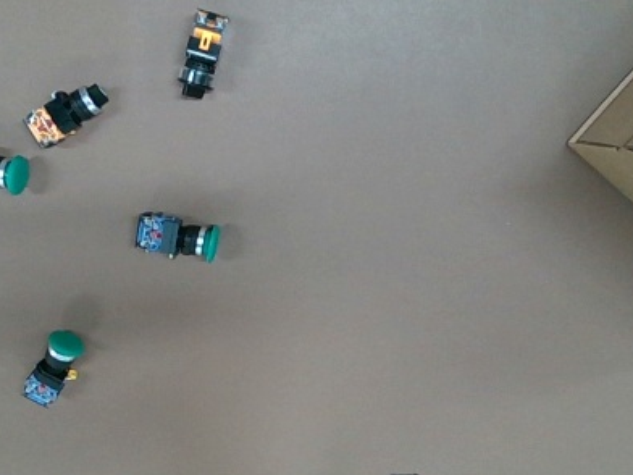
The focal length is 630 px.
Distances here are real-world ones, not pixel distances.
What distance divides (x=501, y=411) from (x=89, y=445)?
0.456 meters

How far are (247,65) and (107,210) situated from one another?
0.199 metres

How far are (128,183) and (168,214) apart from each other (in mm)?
50

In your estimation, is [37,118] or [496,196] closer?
[37,118]

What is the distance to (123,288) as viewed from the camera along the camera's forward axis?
2.069 feet

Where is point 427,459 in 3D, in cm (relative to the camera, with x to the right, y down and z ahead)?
(12.2, 24.8, 70.4)

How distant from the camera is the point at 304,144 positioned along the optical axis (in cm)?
61.3

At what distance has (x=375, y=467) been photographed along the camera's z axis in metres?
0.701

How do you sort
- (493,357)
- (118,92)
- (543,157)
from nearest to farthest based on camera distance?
(118,92)
(543,157)
(493,357)

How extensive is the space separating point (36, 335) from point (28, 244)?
100 millimetres

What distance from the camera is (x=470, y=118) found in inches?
24.46

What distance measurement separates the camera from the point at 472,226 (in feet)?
2.120

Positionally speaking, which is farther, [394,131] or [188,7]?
[394,131]

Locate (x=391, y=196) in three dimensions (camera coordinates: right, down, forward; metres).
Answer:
(0.073, -0.040, 0.632)

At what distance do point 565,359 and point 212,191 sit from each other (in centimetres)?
41.2

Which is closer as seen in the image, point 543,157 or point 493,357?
point 543,157

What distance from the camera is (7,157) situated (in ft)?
1.936

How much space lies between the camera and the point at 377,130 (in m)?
0.616

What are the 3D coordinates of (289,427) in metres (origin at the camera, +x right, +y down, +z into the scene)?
(-0.030, 0.209, 0.682)

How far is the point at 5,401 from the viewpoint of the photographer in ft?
2.127

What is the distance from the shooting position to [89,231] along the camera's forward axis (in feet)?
2.016

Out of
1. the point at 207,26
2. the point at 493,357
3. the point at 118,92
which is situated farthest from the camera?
the point at 493,357

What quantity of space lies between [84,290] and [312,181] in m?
0.260
